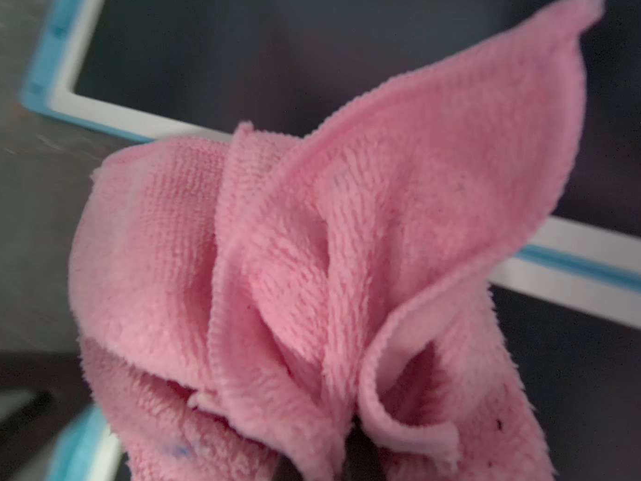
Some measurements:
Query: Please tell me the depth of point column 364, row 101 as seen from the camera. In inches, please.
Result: 3.2 inches
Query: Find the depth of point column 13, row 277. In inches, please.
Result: 5.3 inches
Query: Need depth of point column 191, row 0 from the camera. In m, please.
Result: 0.128 metres
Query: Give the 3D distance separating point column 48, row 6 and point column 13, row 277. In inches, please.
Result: 4.6 inches
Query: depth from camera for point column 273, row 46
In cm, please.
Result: 11.8 centimetres
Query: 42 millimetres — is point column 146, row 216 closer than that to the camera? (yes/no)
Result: No
